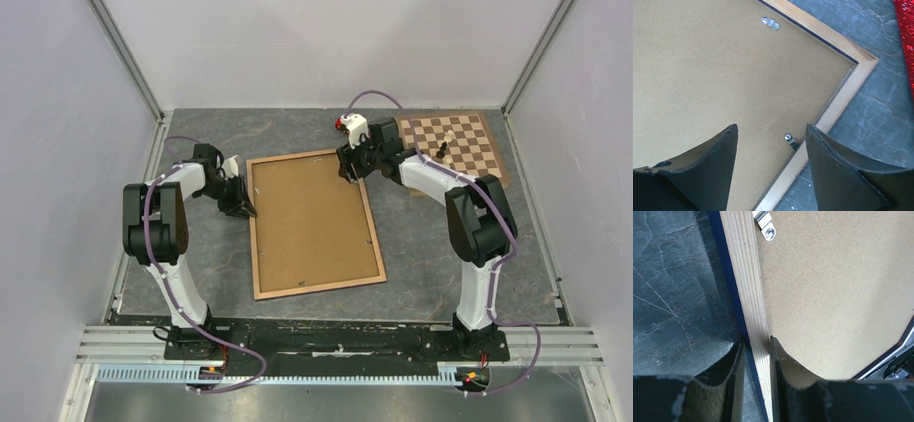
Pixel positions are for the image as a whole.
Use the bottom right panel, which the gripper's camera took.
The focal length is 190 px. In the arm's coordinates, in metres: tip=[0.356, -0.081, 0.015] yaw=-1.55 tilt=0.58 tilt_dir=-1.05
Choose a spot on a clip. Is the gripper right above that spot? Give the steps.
Clip: pixel (766, 224)
Spot straight below the gripper: (757, 340)
Error right in the picture: about 0.003 m
Error up in the picture: about 0.083 m
Picture right, in the arm's axes = (cos(yaw), sin(yaw)) = (cos(-1.55), sin(-1.55)) = (0.021, -1.000)
Picture up, in the arm's axes = (-sin(yaw), cos(yaw)) = (1.000, 0.021)
Move = error right * picture right + error up * picture up = 0.003 * (0.021, -1.000) + 0.083 * (1.000, 0.021) = (0.083, -0.001) m
Target = tip + move = (0.356, -0.081) + (0.083, -0.001) = (0.439, -0.082) m
Distance to move = sqrt(0.083^2 + (-0.001)^2) = 0.083 m
Lined up (within 0.02 m)? 0.083 >= 0.02, so no
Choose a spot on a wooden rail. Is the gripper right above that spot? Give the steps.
Wooden rail: pixel (746, 276)
Spot straight below the gripper: (757, 340)
Error right in the picture: about -0.011 m
Error up in the picture: about 0.058 m
Picture right, in the arm's axes = (cos(yaw), sin(yaw)) = (cos(-1.55), sin(-1.55)) = (0.021, -1.000)
Picture up, in the arm's axes = (-sin(yaw), cos(yaw)) = (1.000, 0.021)
Move = error right * picture right + error up * picture up = -0.011 * (0.021, -1.000) + 0.058 * (1.000, 0.021) = (0.058, 0.012) m
Target = tip + move = (0.356, -0.081) + (0.058, 0.012) = (0.414, -0.069) m
Distance to move = sqrt(0.058^2 + 0.012^2) = 0.059 m
Lined up (within 0.02 m)? 0.059 >= 0.02, so no
